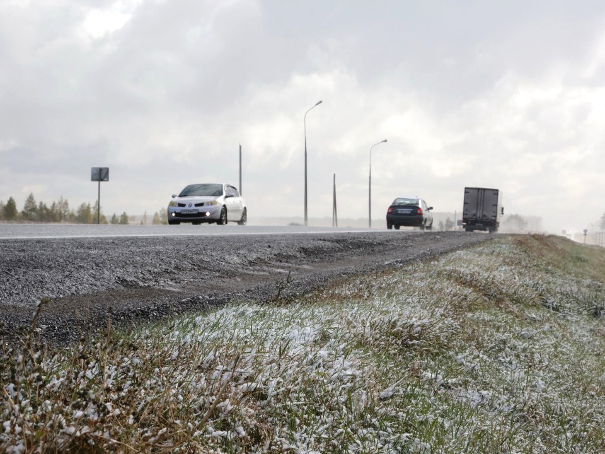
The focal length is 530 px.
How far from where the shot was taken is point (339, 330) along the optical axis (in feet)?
14.0

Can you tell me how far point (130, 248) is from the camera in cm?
817

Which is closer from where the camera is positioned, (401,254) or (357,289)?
(357,289)

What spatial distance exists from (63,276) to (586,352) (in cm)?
613

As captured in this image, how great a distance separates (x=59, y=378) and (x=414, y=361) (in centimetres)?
270

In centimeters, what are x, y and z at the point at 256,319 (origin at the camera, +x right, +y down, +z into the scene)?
(-37, 74, 428)

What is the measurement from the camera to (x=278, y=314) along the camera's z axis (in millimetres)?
4602

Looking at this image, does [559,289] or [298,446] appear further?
[559,289]

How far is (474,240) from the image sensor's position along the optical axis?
19828 mm

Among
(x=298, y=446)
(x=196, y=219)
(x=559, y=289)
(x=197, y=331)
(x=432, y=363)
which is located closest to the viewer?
(x=298, y=446)

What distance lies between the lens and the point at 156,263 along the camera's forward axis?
728 cm

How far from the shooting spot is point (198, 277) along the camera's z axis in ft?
23.7

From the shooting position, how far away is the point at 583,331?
297 inches

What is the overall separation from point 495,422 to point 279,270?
5.49 meters

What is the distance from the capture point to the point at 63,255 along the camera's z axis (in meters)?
6.87

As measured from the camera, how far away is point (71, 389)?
2189 millimetres

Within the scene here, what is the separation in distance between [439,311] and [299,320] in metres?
1.96

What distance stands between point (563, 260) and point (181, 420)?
1746 centimetres

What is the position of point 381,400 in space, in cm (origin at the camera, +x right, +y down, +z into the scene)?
(47, 103, 316)

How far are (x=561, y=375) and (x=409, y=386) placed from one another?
2.36m

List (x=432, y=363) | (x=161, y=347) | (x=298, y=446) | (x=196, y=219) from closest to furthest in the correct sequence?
(x=298, y=446) < (x=161, y=347) < (x=432, y=363) < (x=196, y=219)

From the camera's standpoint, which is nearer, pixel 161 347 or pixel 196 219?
pixel 161 347

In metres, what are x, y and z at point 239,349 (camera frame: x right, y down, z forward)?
(-0.37, 0.72, 3.15)
